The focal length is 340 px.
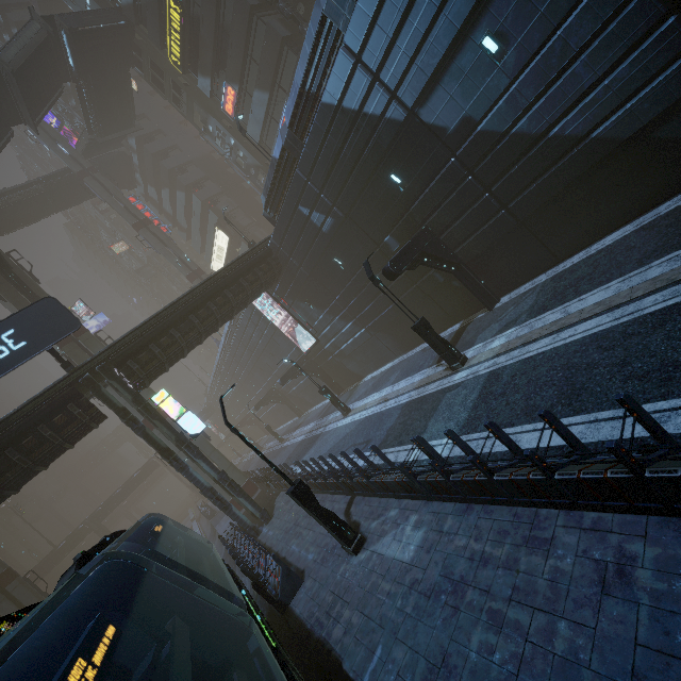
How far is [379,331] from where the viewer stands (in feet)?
74.6

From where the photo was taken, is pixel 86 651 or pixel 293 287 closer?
pixel 86 651

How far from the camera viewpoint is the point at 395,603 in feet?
22.5

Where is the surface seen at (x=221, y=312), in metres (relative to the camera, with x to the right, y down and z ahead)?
(-7.37, -1.75, 21.16)

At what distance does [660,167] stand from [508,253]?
517 centimetres

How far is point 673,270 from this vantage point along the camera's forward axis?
308 inches

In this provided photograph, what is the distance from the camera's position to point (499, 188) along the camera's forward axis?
42.3 ft

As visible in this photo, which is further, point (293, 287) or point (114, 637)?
point (293, 287)

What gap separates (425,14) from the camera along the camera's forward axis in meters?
10.9

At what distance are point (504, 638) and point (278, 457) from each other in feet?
95.0

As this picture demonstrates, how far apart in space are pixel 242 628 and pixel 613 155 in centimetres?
1540

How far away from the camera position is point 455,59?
1133cm

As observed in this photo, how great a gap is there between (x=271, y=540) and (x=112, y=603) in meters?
11.8

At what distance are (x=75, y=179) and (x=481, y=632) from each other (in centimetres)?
5802

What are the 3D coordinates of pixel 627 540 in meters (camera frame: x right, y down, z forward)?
(3.80, 2.64, 4.51)

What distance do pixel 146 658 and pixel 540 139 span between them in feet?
51.3

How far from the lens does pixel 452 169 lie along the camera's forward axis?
44.0ft

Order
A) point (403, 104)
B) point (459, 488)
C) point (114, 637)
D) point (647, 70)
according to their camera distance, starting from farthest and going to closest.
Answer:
point (403, 104)
point (647, 70)
point (459, 488)
point (114, 637)

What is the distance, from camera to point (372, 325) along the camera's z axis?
22.6 meters

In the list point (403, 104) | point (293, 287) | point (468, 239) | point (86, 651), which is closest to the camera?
point (86, 651)

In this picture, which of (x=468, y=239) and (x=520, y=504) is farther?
(x=468, y=239)

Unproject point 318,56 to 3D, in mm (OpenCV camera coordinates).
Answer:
(-904, -11750, 14109)

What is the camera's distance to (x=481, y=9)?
10219 mm
